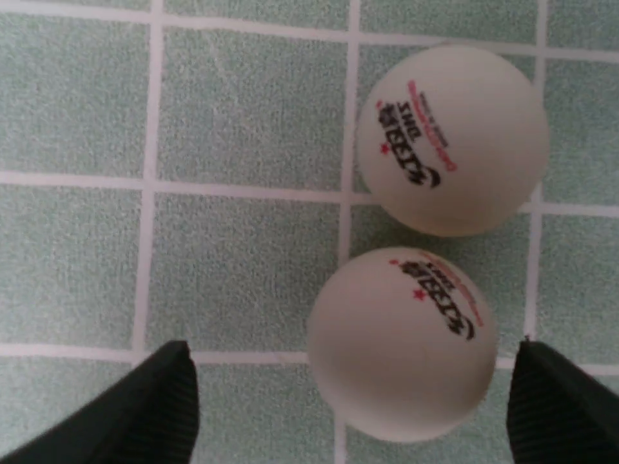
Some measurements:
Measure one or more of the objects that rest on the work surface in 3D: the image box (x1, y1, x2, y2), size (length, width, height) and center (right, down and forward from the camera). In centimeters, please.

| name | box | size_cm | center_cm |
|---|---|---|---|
| white ping pong ball | [307, 247, 498, 442] | [3.6, 3.5, 3.7] | [1.7, 2.2, 12.4] |

